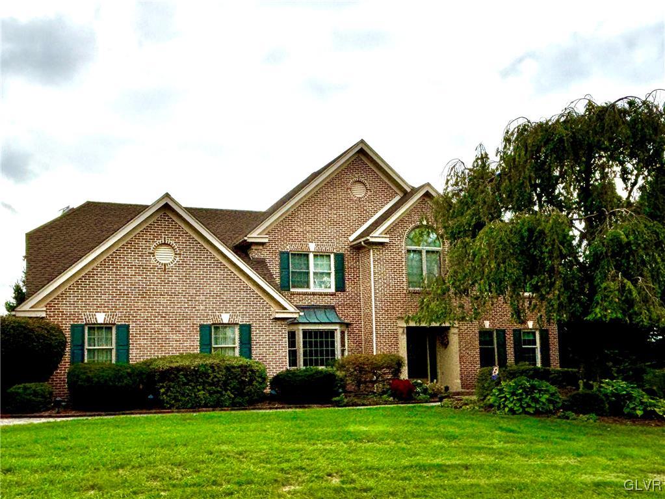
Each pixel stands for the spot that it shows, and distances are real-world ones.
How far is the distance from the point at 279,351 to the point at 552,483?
13.2 metres

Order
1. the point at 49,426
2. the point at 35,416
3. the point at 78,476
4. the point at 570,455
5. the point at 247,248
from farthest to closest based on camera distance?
the point at 247,248, the point at 35,416, the point at 49,426, the point at 570,455, the point at 78,476

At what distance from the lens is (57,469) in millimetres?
9719

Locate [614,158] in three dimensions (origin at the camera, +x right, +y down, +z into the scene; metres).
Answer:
(6.62, -2.14, 17.34)

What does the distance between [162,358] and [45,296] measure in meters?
3.55

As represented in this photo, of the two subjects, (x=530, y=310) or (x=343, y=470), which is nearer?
(x=343, y=470)

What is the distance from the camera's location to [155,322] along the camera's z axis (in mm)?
21203

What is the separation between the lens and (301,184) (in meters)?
27.5

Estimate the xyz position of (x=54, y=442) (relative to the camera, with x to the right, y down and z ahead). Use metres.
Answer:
(-4.41, 3.05, 11.72)

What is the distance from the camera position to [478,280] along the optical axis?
17.3 m

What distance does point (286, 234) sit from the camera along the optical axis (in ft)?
85.1

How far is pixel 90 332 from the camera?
20500mm

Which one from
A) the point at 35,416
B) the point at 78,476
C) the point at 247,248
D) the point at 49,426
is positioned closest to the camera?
the point at 78,476

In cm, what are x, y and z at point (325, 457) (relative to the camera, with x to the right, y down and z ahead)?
(-9, 302, 1072)

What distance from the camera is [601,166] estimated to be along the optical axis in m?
17.4

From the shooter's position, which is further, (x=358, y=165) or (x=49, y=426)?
(x=358, y=165)

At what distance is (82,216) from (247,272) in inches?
296

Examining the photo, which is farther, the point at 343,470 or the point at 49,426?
the point at 49,426

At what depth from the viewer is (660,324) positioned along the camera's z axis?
15922 mm

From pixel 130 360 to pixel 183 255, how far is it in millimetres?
3354

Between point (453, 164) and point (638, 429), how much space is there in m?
8.23

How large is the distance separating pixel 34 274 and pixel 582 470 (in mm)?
16743

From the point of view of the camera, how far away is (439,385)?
24.9 metres
